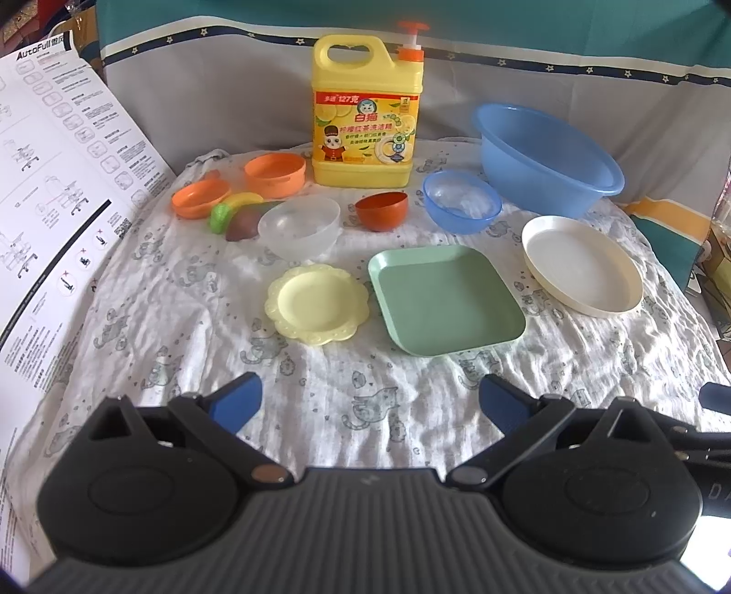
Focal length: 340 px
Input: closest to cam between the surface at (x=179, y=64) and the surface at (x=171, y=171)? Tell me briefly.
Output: The surface at (x=179, y=64), by the look of it.
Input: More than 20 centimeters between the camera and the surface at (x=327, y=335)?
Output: Yes
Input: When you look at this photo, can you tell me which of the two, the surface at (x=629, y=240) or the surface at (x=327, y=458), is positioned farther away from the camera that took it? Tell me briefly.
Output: the surface at (x=629, y=240)
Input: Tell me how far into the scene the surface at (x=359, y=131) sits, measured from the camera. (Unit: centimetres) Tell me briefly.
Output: About 43.0 centimeters from the camera.
